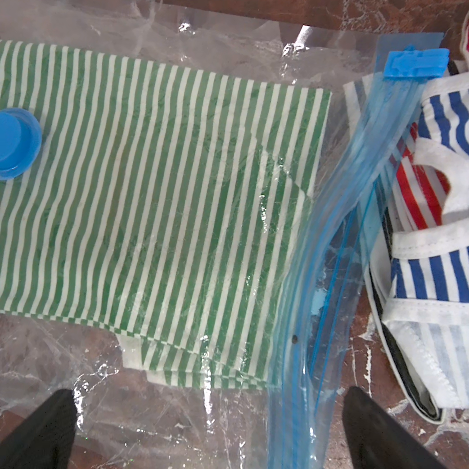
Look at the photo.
Would you need to add to the green-striped cloth at x=137, y=238's x-coordinate to reach the centre's x? -> yes
To bring the blue slider clip to the middle of the view, should the viewport pan left or right? -> right
Which side of the gripper, from the camera's view, would an incorrect description put the blue slider clip on, right or left? -> left
